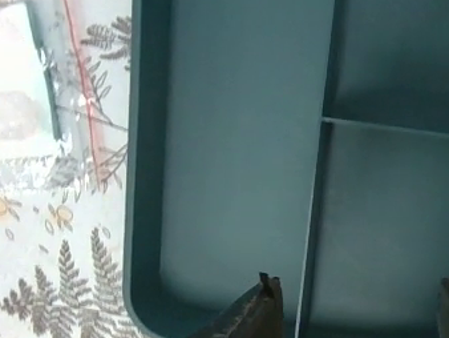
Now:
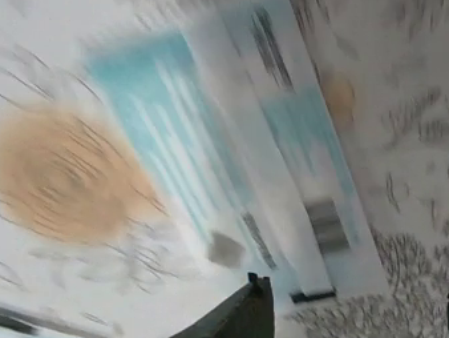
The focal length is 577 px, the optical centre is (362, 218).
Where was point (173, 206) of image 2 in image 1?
out of view
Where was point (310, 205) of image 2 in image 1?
out of view
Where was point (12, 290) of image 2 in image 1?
out of view
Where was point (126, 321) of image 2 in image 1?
out of view
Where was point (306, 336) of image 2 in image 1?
out of view
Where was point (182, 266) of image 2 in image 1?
out of view
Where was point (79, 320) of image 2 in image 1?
out of view
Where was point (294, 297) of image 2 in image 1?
out of view
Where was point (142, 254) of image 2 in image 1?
out of view
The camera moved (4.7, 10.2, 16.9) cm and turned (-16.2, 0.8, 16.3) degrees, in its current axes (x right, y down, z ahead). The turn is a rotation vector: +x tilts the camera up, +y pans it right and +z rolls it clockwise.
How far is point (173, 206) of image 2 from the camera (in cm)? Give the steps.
In image 1: out of view, so can't triangulate
Depth by eye ≈ 18.1 cm
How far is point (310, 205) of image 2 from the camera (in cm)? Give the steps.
In image 1: out of view, so can't triangulate
Depth by eye ≈ 18.1 cm
